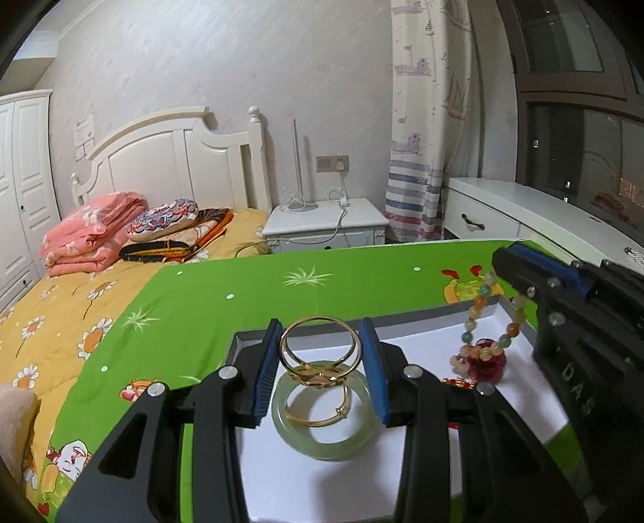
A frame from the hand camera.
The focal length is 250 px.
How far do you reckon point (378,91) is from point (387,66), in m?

Approx. 0.174 metres

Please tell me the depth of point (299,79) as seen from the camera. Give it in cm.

Approx. 103.7 centimetres

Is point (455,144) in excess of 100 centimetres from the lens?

No

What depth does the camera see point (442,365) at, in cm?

Approx. 19.8 centimetres

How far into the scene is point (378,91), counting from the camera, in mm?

Approx. 1077 millimetres

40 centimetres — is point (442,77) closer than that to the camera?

No

